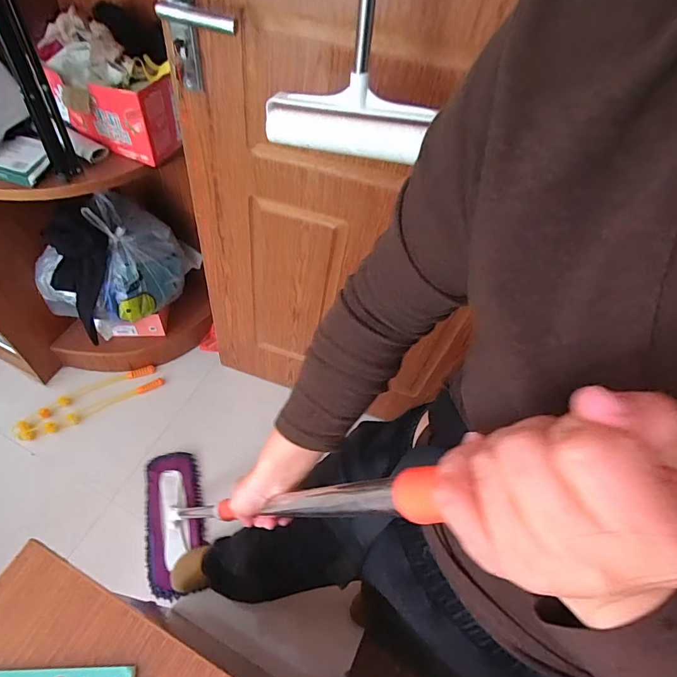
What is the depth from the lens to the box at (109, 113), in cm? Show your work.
Opposite edges: (45, 69), (179, 150)
Actual size parallel to the image plane: about 33.1 cm
Size in pixels = sqrt((179 - 45)^2 + (150 - 69)^2) = 157 px
Focal length: about 420 px
Depth = focal length * actual size / size in pixels = 420 * 33.1 / 157 = 88.5 cm
